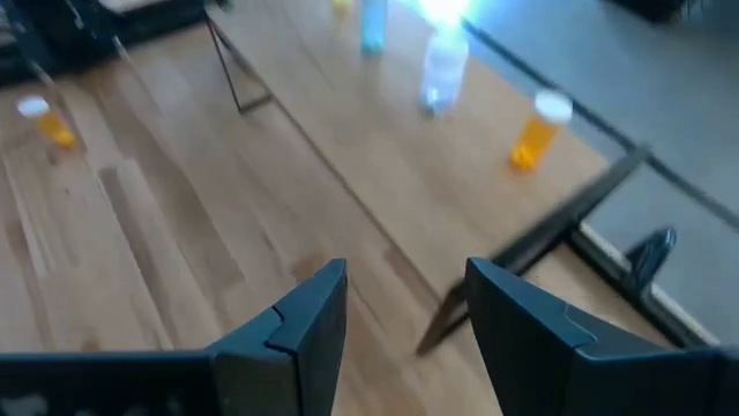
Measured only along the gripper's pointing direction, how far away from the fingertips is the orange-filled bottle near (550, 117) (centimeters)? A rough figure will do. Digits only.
16
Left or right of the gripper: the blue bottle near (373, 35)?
left
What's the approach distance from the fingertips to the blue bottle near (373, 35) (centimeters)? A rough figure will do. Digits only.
30
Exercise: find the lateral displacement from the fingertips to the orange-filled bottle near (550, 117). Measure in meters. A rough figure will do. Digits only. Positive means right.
0.11
